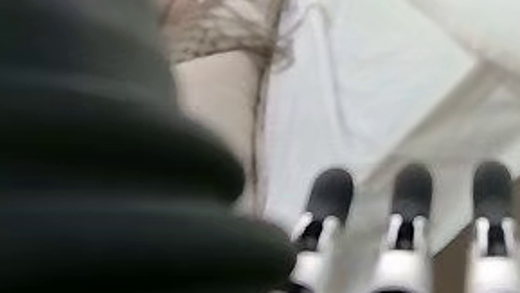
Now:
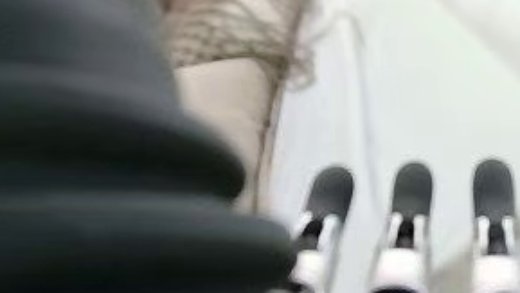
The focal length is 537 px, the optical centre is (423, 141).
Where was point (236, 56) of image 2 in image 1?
[227, 50]
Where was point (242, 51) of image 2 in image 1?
[232, 45]
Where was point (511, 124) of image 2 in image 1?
[429, 58]
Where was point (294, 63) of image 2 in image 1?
[276, 51]
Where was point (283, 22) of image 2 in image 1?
[265, 20]
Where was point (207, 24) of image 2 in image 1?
[201, 26]
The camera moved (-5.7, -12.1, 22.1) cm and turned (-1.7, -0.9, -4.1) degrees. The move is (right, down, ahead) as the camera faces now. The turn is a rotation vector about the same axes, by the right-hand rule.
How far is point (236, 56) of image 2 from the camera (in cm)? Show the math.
Same point in image 1: (227, 50)
Lens distortion: small
Without the rotation = (227, 50) rotated by (1.7, 0.9, 4.1) degrees = (243, 21)
Shift in y = 21 − 56 = -35 px
Pixels from centre = 21 − 141 = -120 px
Depth = (focal length × move down − pixels from centre × move ahead) ÷ shift = (537 × (-12.1) − (-120) × 22.1) ÷ (-35) = (-6497.7 − (-2652)) ÷ (-35) = -3845.7 ÷ (-35) = 109.9 cm
